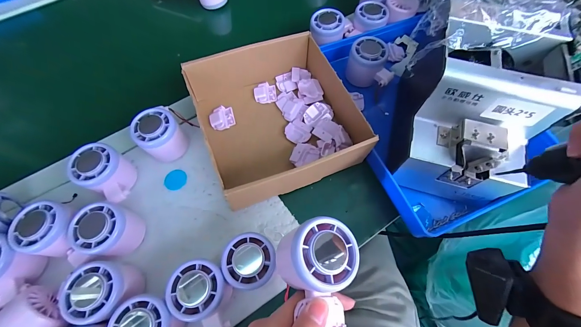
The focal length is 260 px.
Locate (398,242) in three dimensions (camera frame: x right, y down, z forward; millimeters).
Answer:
(276, 201, 654)

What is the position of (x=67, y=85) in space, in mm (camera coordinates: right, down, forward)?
(-828, -290, 953)

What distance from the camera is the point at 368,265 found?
1.412 feet

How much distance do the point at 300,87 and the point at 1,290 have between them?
0.426 meters

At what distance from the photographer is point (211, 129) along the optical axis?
1.234 ft

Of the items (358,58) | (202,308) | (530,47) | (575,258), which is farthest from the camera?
(358,58)

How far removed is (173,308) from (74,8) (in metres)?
1.115

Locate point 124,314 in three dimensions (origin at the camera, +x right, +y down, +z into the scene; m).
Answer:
(-0.157, 0.142, 0.243)

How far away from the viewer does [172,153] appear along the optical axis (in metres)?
0.343

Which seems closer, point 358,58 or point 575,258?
point 575,258

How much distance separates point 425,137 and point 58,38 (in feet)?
3.789

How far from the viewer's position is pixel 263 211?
333 millimetres

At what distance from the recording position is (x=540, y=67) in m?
0.284

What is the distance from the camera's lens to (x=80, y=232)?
270 millimetres

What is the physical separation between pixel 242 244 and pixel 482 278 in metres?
0.221

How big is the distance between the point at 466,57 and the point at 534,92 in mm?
116

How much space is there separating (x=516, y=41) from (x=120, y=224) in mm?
448

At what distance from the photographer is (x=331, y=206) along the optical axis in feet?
1.169

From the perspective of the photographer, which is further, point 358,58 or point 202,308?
point 358,58

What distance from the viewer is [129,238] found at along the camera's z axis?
29.1cm

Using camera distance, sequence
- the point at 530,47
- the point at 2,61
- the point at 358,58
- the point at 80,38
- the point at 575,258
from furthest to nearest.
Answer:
the point at 80,38 > the point at 2,61 > the point at 358,58 > the point at 530,47 > the point at 575,258

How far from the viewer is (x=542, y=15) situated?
255 millimetres

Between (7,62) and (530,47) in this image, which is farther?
(7,62)
